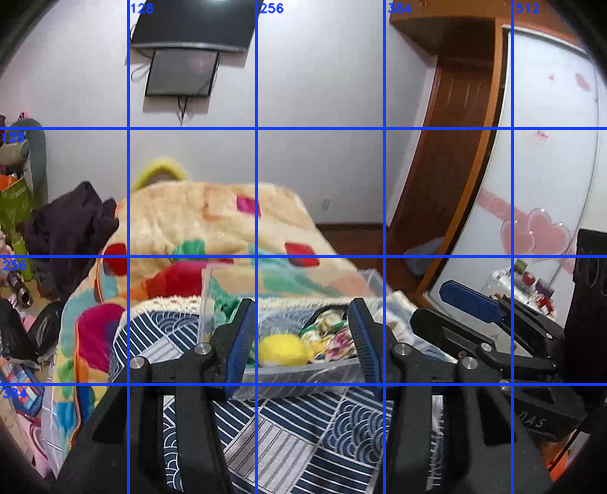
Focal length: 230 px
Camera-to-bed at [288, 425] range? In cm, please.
19.2
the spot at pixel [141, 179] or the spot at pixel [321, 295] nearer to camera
spot at pixel [321, 295]
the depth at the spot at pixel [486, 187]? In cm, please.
97.8
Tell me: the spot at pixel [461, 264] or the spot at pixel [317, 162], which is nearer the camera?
spot at pixel [461, 264]
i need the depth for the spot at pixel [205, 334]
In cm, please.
19.4
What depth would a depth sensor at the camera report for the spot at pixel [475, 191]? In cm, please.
102.7
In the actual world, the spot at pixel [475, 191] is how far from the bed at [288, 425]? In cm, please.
138.0
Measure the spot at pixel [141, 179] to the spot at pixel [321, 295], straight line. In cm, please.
136.3
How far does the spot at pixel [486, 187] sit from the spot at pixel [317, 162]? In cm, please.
121.5
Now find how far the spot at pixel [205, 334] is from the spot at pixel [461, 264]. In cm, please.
140.9
